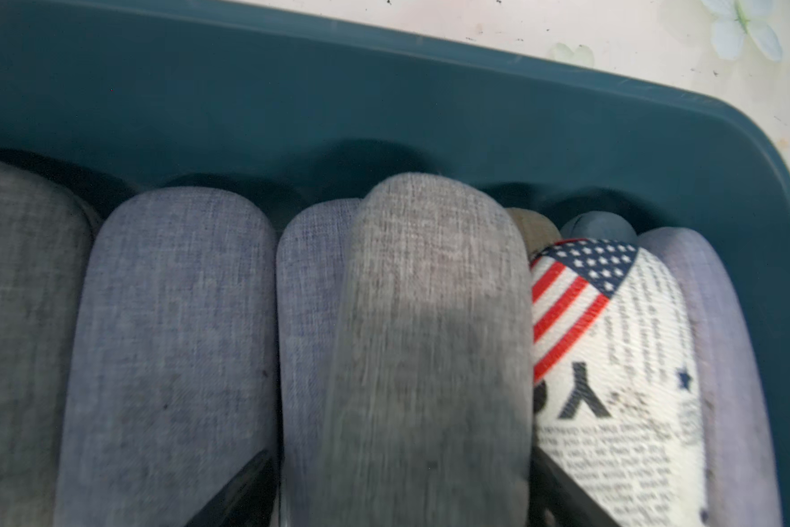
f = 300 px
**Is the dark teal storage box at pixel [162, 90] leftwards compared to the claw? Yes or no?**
Yes.

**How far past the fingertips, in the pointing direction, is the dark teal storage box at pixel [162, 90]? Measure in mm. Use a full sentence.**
Along the tool axis, the dark teal storage box at pixel [162, 90] sits beyond the tool tip by 39 mm.

